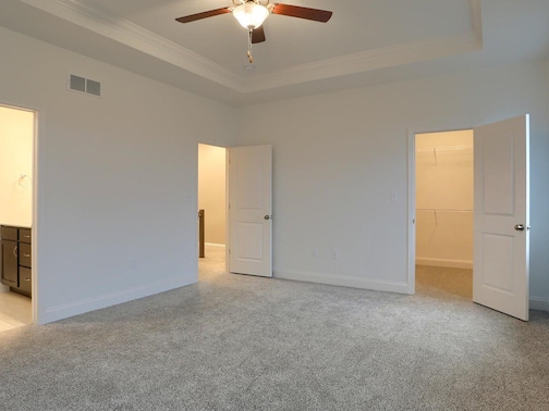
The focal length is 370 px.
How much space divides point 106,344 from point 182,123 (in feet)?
9.72

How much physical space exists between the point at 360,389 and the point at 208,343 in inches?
50.3

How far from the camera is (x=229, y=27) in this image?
355cm

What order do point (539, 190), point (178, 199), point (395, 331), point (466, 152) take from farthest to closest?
1. point (466, 152)
2. point (178, 199)
3. point (539, 190)
4. point (395, 331)

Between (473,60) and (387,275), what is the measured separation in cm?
266

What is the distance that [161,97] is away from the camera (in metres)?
4.61

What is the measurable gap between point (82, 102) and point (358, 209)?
11.4 feet

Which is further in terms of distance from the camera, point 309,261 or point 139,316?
point 309,261

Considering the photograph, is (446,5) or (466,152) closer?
(446,5)

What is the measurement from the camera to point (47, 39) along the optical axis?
3.35 metres

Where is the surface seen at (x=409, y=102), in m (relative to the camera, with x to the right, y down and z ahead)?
(1.67, -1.28, 4.55)

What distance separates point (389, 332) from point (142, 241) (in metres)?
2.93

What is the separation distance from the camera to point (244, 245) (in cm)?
570

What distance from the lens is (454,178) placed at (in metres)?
6.46

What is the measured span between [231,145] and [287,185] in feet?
3.79

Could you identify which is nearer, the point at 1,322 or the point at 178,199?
the point at 1,322

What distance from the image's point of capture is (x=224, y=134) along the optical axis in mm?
5680

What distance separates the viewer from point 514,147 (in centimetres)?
365

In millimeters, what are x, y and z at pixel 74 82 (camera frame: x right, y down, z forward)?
(-2016, -1247, 3666)

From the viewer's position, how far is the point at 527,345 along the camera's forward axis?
294cm

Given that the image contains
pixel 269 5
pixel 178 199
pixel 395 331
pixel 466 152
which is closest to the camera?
pixel 269 5

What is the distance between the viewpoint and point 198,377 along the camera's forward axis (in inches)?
94.7

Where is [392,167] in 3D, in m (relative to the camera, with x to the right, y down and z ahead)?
(1.50, -0.48, 4.65)
